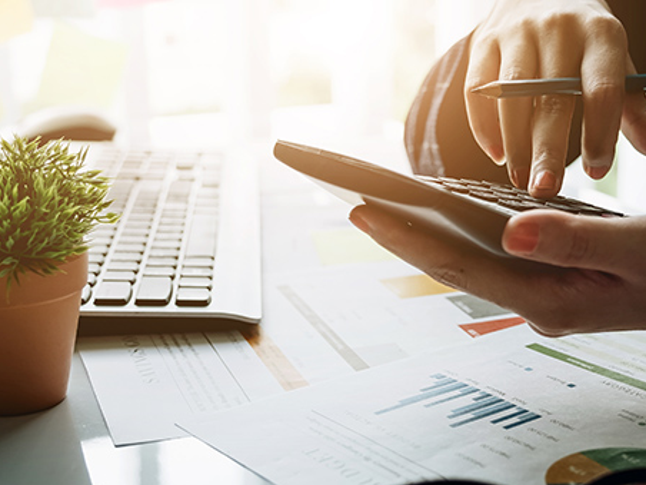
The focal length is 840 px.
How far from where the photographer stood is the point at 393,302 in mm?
707

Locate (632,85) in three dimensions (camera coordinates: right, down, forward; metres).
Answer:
(0.24, -0.12, 0.64)

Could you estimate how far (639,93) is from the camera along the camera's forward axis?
2.23 feet

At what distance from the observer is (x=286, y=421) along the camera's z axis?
485 millimetres

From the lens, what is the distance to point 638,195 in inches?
91.2

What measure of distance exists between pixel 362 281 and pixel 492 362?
22 cm

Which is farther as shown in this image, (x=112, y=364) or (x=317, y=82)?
(x=317, y=82)

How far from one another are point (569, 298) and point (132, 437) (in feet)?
0.86

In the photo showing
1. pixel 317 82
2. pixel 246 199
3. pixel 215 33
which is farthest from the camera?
pixel 317 82

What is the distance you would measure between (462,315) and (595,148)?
17cm

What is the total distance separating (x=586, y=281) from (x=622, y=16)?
0.62 metres

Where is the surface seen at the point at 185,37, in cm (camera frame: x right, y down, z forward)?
(-34, -51, 214)

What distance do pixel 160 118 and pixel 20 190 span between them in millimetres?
1737

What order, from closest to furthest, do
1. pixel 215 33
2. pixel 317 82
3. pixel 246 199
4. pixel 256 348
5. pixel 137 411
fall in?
1. pixel 137 411
2. pixel 256 348
3. pixel 246 199
4. pixel 215 33
5. pixel 317 82

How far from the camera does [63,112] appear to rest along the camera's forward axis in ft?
4.18

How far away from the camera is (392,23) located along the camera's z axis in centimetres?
222

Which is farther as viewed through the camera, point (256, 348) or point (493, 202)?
point (256, 348)

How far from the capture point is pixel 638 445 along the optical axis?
44 centimetres

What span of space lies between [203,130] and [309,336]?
1.63 meters

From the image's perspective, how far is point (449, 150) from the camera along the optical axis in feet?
3.09

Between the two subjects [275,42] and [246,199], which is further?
[275,42]

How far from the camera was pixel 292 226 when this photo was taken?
3.11 ft

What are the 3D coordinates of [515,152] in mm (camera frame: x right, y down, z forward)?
(159, -75, 695)
